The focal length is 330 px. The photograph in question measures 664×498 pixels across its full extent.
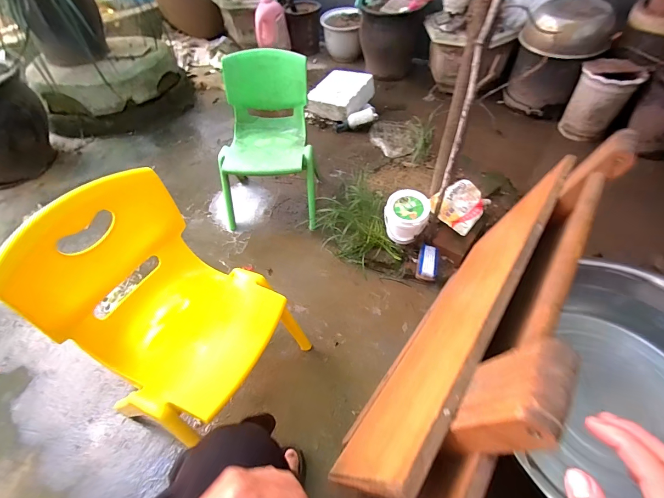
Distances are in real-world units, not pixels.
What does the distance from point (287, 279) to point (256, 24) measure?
1649 millimetres

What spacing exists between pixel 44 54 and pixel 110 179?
4.529 feet

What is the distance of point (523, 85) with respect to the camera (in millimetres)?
1538

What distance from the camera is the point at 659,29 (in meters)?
1.210

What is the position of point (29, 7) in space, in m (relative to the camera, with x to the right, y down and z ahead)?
(-1.129, -0.904, 1.242)

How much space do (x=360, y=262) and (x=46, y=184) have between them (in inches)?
55.15

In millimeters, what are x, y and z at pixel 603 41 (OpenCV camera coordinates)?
(1099, -839, 1345)

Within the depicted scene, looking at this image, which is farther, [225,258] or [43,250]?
[225,258]

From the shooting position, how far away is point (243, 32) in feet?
6.826

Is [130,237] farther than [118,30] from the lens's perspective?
No

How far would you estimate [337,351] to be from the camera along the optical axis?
34.44 inches

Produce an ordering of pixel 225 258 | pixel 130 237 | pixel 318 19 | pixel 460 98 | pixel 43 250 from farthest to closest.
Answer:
pixel 318 19 → pixel 225 258 → pixel 460 98 → pixel 130 237 → pixel 43 250

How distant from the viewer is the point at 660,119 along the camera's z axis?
3.978 feet

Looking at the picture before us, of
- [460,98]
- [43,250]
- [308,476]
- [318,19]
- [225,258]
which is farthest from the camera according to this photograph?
[318,19]

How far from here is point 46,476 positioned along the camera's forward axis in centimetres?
69.9

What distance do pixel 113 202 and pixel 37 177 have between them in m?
1.260

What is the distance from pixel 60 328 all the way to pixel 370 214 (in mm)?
827

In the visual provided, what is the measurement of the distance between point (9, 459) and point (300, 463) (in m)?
0.648

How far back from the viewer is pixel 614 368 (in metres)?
0.799

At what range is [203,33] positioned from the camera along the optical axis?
224.4 cm

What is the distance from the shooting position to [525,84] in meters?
1.522

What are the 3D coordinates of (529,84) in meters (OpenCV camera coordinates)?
(0.898, -0.749, 1.509)

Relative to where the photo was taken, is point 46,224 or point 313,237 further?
point 313,237
